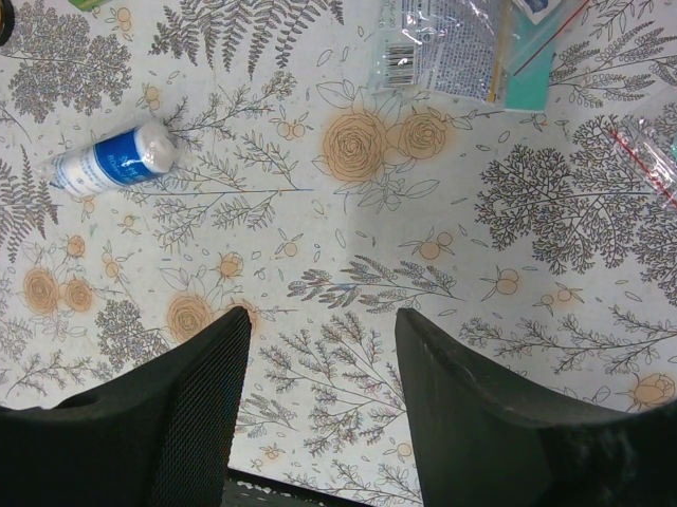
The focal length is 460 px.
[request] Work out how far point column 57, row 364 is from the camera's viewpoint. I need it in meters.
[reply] 0.375 meters
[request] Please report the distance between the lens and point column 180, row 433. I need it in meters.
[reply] 0.079 meters
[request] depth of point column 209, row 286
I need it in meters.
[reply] 0.322 meters
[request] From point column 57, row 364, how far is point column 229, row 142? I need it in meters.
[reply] 0.246 meters
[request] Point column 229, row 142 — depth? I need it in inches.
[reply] 12.0 inches
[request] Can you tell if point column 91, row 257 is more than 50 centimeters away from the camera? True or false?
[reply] false
